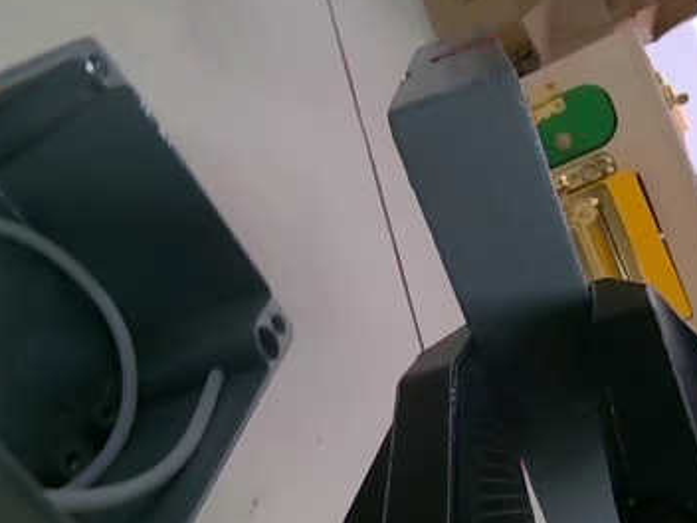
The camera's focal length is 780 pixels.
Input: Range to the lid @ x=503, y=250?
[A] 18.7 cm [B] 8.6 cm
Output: [B]
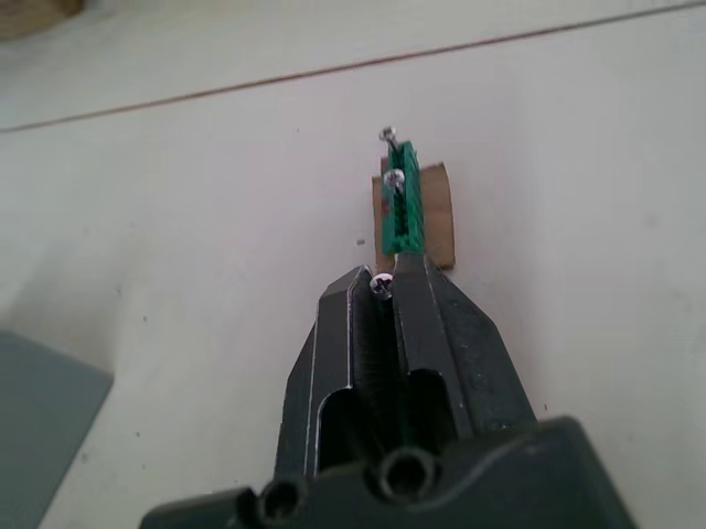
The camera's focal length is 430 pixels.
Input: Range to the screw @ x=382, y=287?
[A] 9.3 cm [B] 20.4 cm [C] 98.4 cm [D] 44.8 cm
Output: [A]
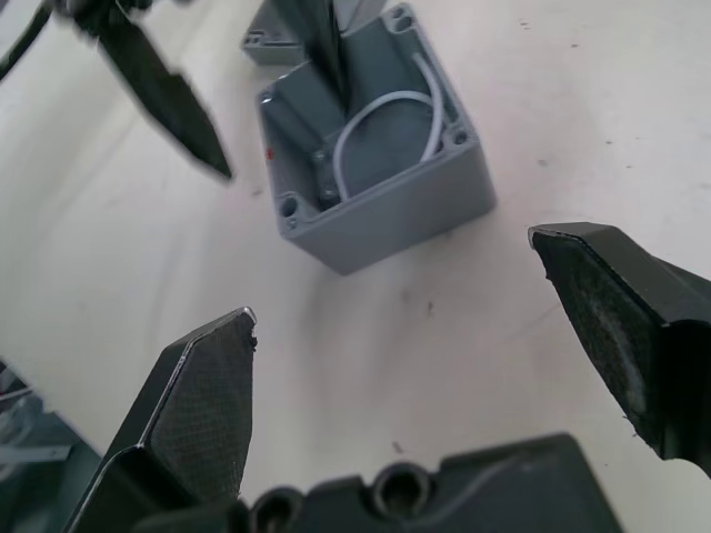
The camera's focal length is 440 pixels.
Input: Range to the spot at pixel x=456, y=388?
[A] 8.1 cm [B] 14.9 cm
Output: [B]
